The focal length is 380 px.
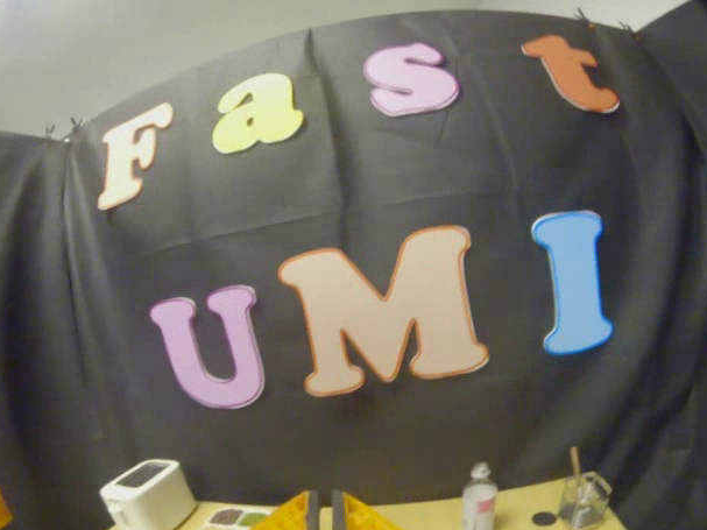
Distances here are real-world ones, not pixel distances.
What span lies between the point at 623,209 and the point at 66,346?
1.391 metres

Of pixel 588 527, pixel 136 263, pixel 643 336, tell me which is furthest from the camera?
pixel 136 263

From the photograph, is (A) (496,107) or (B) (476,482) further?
(A) (496,107)

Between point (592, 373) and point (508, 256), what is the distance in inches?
12.84

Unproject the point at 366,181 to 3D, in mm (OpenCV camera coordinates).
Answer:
(27, -189, 719)

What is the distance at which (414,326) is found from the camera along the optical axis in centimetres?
68.6

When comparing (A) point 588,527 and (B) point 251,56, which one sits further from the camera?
(B) point 251,56

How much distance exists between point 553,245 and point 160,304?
840 mm

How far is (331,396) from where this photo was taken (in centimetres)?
70.2

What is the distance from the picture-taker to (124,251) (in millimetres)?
800

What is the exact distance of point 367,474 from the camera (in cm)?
68.1

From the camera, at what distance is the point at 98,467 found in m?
0.639

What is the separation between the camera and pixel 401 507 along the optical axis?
652mm

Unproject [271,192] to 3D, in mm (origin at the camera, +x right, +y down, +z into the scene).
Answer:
(-164, -174, 749)

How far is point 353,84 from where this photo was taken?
73.9 cm

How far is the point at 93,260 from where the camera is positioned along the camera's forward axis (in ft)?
2.676

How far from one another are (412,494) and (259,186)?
82.9cm

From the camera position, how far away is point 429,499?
658 millimetres

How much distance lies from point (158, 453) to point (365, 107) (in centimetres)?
105.3

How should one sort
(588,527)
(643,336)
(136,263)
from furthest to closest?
1. (136,263)
2. (643,336)
3. (588,527)

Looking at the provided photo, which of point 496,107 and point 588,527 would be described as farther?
point 496,107

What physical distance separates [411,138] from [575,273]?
0.437m

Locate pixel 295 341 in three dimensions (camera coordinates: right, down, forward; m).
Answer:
(-0.116, 0.172, 0.719)
